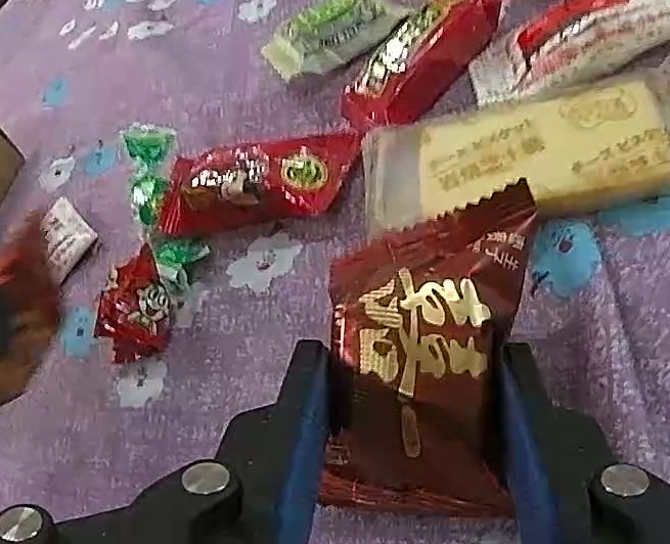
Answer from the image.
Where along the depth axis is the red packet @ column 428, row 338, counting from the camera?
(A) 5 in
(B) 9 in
(A) 5 in
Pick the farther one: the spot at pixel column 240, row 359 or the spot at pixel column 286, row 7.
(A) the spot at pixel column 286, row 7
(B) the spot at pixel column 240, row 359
(A) the spot at pixel column 286, row 7
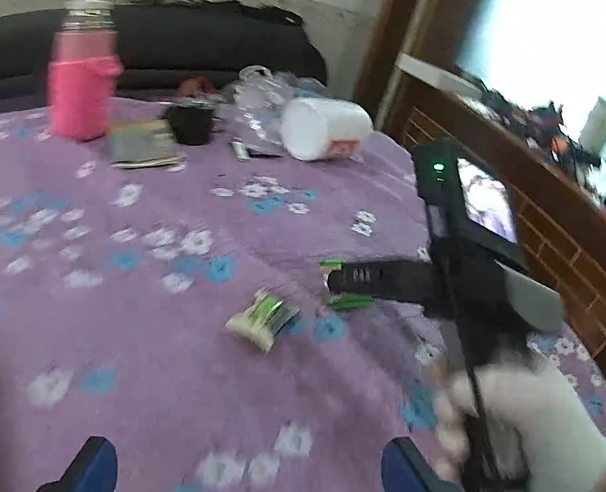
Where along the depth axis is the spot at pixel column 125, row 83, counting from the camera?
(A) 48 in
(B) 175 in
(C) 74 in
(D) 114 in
(A) 48 in
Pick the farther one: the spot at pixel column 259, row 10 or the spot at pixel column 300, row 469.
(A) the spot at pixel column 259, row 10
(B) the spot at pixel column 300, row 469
(A) the spot at pixel column 259, row 10
